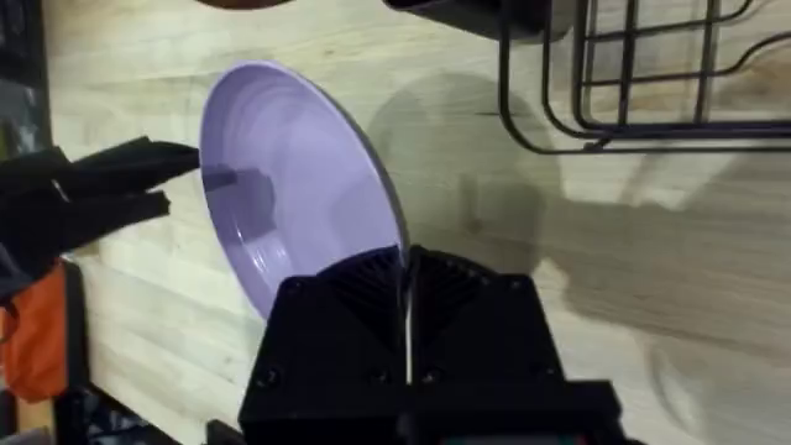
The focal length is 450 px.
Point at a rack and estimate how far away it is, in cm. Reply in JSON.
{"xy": [690, 131], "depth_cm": 25.6}
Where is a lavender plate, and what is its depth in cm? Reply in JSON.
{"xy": [300, 198], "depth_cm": 23.5}
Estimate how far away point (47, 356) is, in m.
0.746
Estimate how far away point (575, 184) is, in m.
0.305
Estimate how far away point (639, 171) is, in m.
0.283
